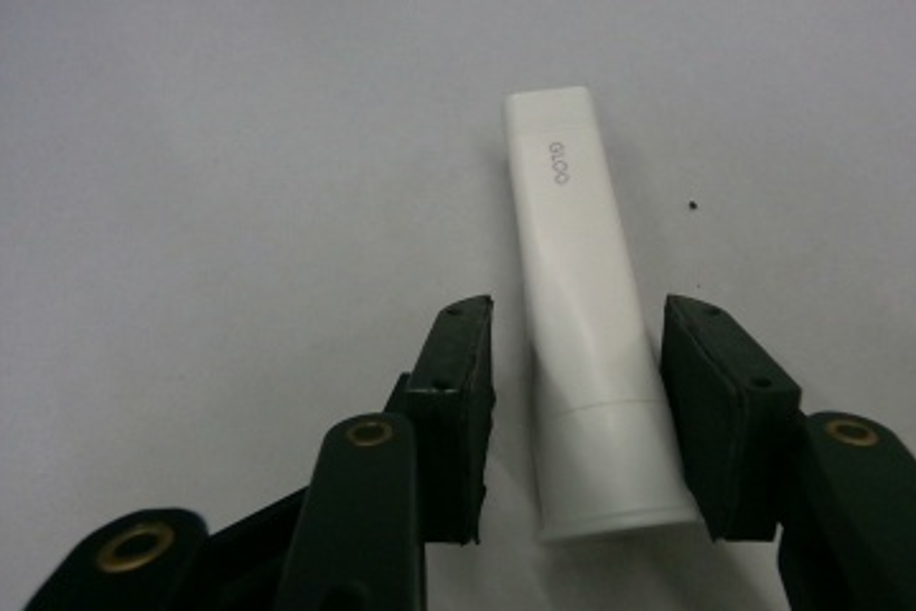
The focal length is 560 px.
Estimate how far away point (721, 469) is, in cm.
6.9
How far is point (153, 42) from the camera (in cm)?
15.3
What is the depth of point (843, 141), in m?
0.14
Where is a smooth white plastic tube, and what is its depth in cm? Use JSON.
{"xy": [609, 464], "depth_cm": 8.6}
